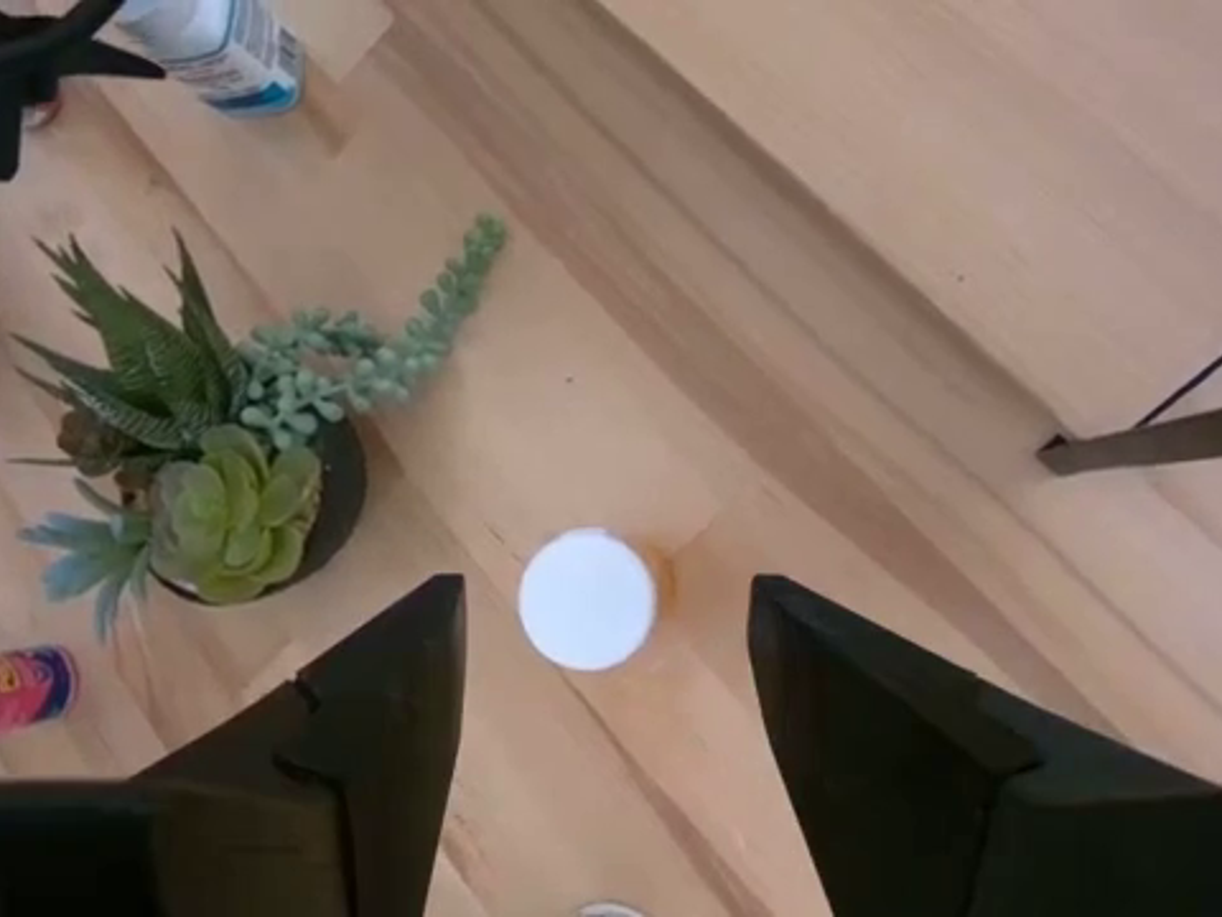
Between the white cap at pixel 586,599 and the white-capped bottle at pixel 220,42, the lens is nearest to the white cap.
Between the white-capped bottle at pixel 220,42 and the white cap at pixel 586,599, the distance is eleven inches.
